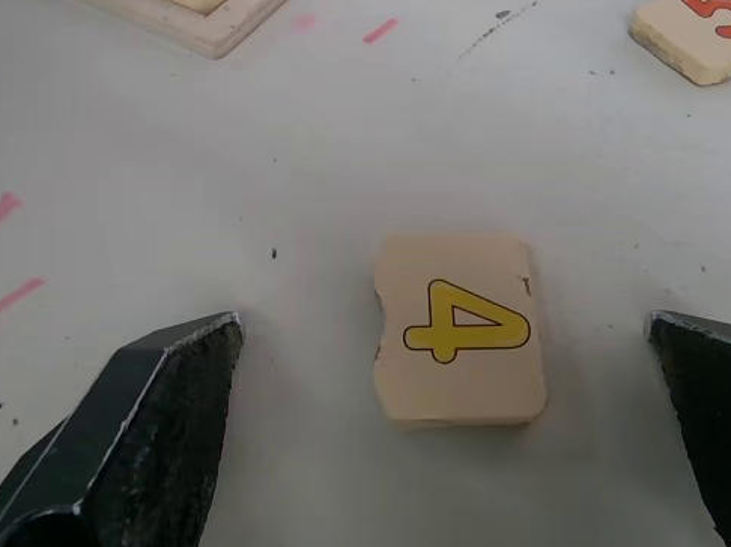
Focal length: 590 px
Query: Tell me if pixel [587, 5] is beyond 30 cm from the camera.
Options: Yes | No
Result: No
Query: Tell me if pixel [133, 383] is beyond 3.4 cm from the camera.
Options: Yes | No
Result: Yes
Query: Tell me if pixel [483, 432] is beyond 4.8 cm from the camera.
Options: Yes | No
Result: Yes
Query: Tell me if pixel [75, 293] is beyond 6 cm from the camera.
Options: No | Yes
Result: Yes
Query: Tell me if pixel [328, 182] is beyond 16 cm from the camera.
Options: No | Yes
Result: No
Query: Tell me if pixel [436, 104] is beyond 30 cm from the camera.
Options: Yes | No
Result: No
